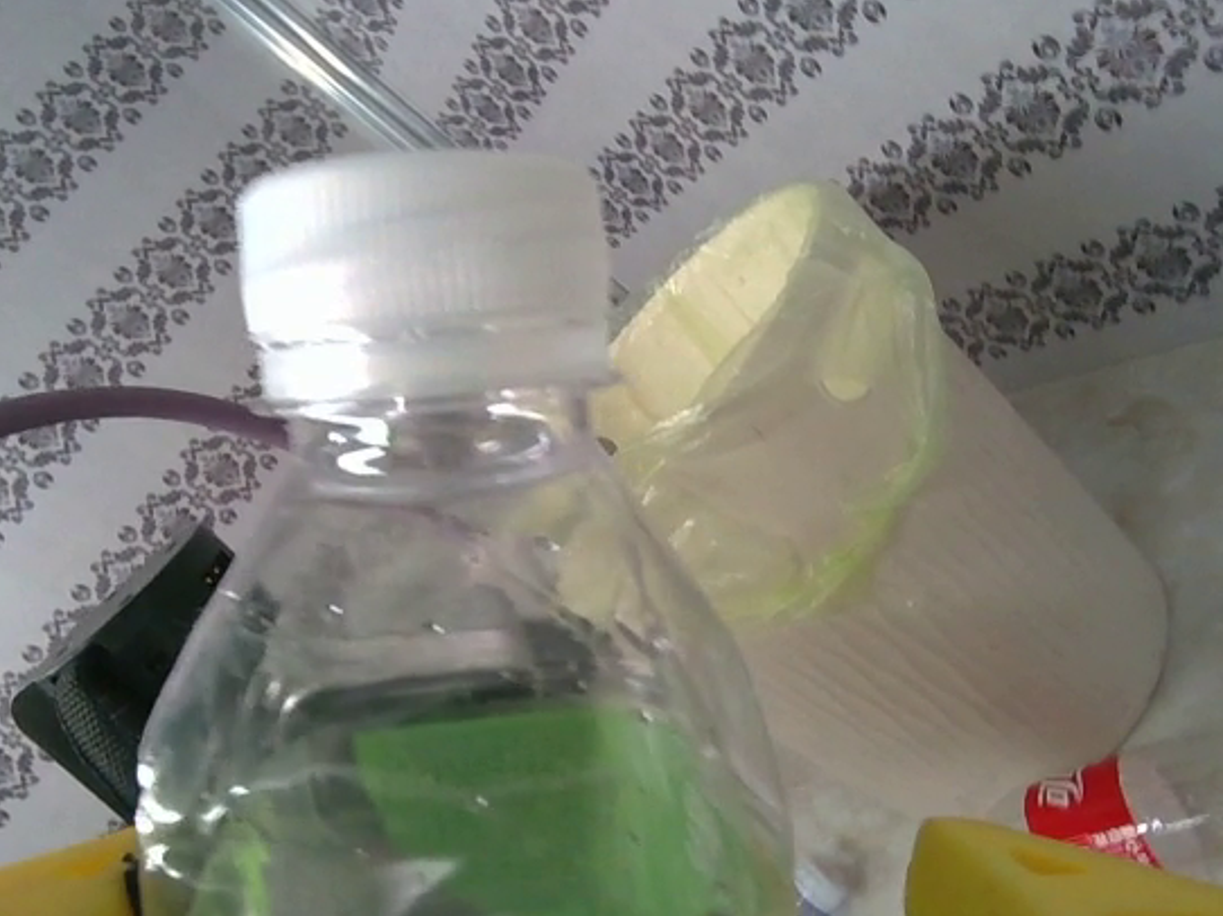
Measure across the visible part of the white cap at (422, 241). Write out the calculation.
Physical size ≈ 2.0 cm
Edge pixels: (416, 153), (433, 394)
Size in pixels = √((433 - 416)² + (394 - 153)²) = 242 px
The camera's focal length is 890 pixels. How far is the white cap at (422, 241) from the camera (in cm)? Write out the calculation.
Distance from the camera = focal length × physical size / size in pixels = 890 × 2.0 / 242 = 7.4 cm
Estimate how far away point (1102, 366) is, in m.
0.65
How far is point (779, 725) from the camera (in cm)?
45.5
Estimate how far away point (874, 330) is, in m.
0.36
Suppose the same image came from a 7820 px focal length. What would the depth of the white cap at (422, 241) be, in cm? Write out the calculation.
Distance from the camera = focal length × physical size / size in pixels = 7820 × 2.0 / 242 = 64.6 cm
